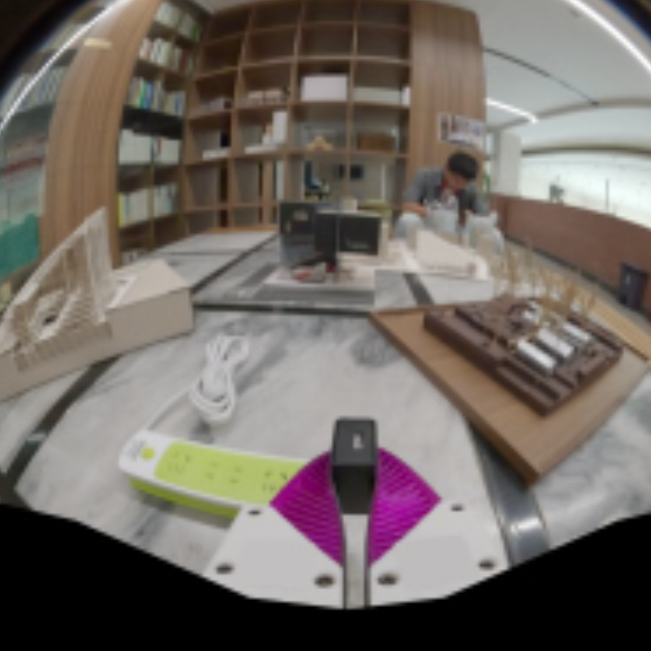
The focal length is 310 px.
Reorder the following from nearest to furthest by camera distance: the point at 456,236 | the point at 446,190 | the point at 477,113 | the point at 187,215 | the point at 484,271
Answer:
the point at 484,271 < the point at 456,236 < the point at 446,190 < the point at 477,113 < the point at 187,215

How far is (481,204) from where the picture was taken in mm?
1955

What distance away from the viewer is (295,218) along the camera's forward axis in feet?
2.783

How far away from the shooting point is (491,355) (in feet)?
1.341

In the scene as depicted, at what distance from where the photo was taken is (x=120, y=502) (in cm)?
21.0

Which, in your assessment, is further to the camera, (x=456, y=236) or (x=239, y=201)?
(x=239, y=201)

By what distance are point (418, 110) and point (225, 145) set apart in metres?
2.443

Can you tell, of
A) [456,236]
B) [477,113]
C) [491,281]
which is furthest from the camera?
[477,113]

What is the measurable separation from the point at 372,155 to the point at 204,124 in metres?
1.895

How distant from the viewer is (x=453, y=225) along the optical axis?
5.091ft

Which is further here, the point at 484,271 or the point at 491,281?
the point at 484,271

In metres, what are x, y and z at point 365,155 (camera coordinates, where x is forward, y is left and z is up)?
(2.636, -0.364, 1.654)

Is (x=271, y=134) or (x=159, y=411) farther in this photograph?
(x=271, y=134)

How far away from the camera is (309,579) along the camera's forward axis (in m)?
0.060

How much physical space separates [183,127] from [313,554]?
3530 mm

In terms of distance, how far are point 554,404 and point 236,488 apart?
1.304 ft

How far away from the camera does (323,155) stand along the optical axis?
2.673 m

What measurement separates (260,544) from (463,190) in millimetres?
2304

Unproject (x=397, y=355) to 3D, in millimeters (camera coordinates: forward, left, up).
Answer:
(489, -116, -48)

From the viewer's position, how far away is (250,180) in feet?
9.882

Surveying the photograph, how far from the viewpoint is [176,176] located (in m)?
2.693

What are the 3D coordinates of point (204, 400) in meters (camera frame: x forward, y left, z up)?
(0.319, 0.137, -0.083)

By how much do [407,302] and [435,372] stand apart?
1.071 ft
